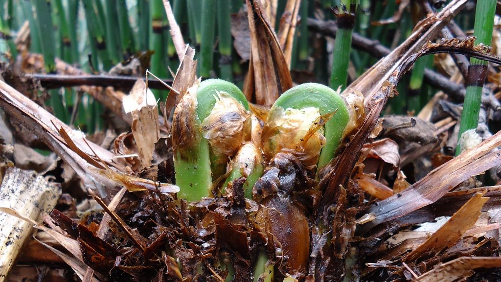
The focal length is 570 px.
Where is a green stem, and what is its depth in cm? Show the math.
Pixel: (199, 149)
Edge pixels: (183, 198), (213, 79)
Size in pixels = sqrt((213 - 183)^2 + (198 - 79)^2) = 123 px
True size ≈ 4.6 cm
Depth = focal length * true size / size in pixels = 570 * 4.6 / 123 = 21.3 cm
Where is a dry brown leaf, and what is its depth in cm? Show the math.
Pixel: (143, 120)
Edge pixels: (139, 79), (148, 166)
Size in pixels = sqrt((148 - 139)^2 + (166 - 79)^2) = 87 px
True size ≈ 3.8 cm
Depth = focal length * true size / size in pixels = 570 * 3.8 / 87 = 24.9 cm
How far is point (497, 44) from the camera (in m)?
0.35
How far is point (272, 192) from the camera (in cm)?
20.5
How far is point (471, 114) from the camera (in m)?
0.25
